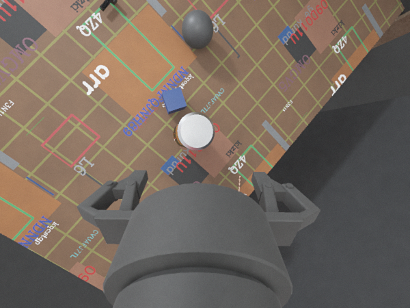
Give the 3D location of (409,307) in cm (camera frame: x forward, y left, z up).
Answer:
(32.0, -38.2, -28.7)

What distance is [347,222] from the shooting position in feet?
1.63

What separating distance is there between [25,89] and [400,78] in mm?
2243

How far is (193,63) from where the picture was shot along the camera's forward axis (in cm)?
35.9

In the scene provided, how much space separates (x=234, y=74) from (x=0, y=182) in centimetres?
48.9

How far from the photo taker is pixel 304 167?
77.4cm

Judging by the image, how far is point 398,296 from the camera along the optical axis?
1.109 ft

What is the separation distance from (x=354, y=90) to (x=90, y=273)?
1.83 meters

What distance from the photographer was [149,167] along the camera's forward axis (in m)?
0.35

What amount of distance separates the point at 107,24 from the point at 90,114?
6.63 inches

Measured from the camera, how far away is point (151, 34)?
33.7cm

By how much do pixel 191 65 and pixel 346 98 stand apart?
1465 millimetres

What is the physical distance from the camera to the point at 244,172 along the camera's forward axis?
0.40 metres

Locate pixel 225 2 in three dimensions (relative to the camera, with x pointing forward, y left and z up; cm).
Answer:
(36.5, -4.2, 31.3)

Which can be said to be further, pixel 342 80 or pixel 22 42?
pixel 342 80

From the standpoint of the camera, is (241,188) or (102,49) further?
(241,188)

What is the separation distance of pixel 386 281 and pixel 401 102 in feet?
2.06

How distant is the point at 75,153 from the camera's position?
320 millimetres

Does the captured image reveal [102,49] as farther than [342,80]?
No

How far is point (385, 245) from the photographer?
40.3 centimetres

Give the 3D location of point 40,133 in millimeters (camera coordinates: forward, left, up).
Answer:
(305, 298, 36)
